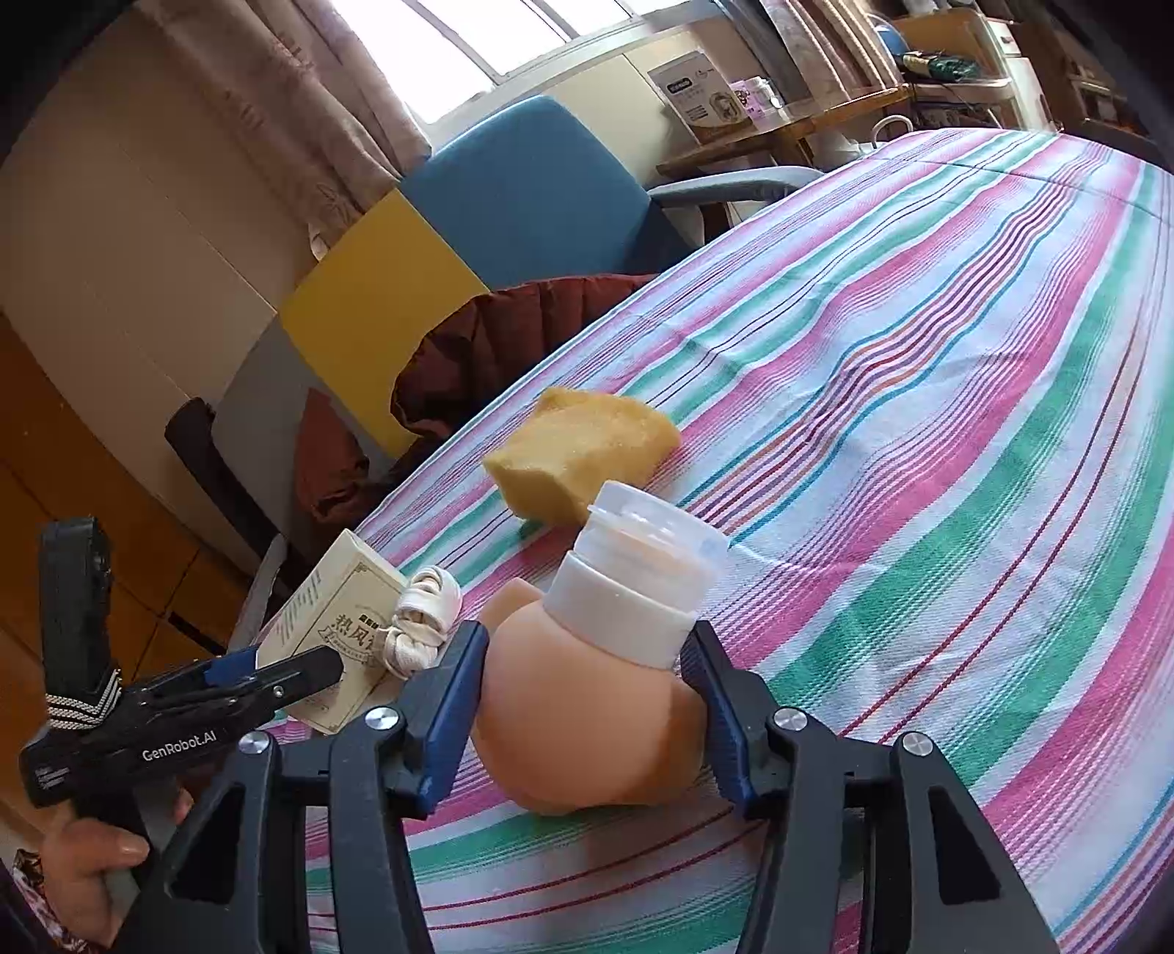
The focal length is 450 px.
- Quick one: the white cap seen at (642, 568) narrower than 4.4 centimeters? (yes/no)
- Yes.
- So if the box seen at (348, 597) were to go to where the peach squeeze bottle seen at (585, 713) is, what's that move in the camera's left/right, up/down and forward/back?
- Right: 11.0 centimeters, then down: 0.2 centimeters, then back: 10.0 centimeters.
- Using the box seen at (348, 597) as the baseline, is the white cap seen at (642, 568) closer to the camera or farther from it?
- Closer.
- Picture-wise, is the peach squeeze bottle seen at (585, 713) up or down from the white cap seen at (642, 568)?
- Down.
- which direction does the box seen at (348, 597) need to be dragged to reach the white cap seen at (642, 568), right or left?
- Right.
